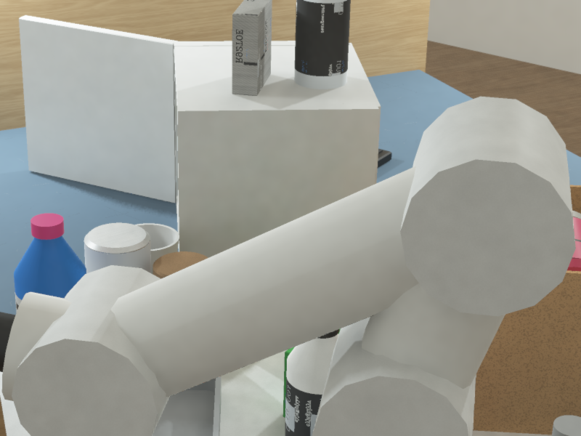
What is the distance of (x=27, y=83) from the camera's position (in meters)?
1.702

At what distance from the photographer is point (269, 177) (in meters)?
1.410

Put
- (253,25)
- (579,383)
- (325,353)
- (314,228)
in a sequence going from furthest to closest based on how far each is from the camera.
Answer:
1. (253,25)
2. (579,383)
3. (325,353)
4. (314,228)

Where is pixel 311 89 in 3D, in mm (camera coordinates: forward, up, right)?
(1442, 142, 24)

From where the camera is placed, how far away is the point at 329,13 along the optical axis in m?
1.408

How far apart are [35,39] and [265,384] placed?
627 millimetres

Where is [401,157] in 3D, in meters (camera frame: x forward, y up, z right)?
(1.840, 0.086, 0.157)

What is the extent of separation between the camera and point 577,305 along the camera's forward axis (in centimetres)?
116.1

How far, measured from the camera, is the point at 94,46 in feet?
5.361

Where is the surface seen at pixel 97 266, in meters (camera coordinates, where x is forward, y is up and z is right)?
(1.289, -0.048, -0.191)

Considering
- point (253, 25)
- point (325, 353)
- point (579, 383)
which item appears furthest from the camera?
point (253, 25)

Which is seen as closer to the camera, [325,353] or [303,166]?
[325,353]

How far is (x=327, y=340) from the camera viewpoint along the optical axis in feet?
3.636

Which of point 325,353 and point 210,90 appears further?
point 210,90

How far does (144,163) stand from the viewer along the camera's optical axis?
1.669 meters

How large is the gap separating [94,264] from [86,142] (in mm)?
436

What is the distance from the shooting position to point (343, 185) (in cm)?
142.3

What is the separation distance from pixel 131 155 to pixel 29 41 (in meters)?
0.197

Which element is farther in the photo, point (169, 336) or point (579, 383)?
point (579, 383)

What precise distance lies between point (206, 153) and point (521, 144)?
2.002ft

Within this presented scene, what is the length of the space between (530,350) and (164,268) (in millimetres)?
361

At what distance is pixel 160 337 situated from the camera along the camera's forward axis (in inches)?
36.79

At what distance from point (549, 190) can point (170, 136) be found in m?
0.895
